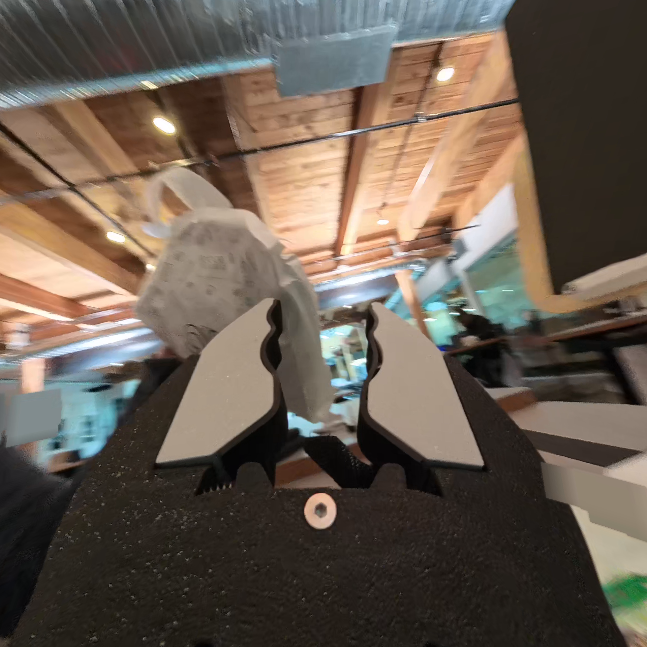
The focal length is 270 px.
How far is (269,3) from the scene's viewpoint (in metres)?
1.28

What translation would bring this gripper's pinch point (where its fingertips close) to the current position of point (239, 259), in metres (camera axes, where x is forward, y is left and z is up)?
(0.019, 0.051, 0.029)

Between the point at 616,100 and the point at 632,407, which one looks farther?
the point at 632,407

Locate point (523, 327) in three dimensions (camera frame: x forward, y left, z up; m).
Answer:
(4.791, -3.536, -0.068)

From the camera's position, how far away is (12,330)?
431.2 cm

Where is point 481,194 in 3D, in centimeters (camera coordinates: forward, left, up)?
(466.7, -270.8, 221.6)

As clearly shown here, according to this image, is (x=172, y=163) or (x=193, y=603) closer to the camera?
(x=193, y=603)

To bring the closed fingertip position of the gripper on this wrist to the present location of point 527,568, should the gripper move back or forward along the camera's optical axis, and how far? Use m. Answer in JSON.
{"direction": "back", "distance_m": 0.099}

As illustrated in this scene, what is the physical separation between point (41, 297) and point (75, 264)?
136.6 centimetres

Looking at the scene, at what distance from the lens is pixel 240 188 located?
132.34 inches

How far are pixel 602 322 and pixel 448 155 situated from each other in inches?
115.78

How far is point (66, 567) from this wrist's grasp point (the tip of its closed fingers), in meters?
0.12

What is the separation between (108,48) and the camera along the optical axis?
1294mm

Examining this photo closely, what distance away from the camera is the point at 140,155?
8.762ft

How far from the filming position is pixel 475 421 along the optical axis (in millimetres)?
70

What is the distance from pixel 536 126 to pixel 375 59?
1.84 m

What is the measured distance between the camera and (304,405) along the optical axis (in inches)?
8.40

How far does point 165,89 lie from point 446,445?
3177 mm

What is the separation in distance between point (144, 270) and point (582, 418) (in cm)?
520.6

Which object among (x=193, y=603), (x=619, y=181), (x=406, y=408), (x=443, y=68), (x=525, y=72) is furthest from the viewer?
(x=443, y=68)

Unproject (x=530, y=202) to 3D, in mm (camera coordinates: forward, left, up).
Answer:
(342, -261, 153)

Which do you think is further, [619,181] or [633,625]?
[619,181]

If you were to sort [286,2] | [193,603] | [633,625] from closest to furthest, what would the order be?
[193,603] < [633,625] < [286,2]

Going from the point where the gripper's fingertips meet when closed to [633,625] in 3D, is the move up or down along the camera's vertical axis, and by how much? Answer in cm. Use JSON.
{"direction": "down", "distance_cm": 13.1}

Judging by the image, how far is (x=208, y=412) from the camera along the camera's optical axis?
72 millimetres

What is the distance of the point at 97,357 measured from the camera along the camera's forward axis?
4732mm

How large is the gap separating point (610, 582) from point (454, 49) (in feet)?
12.10
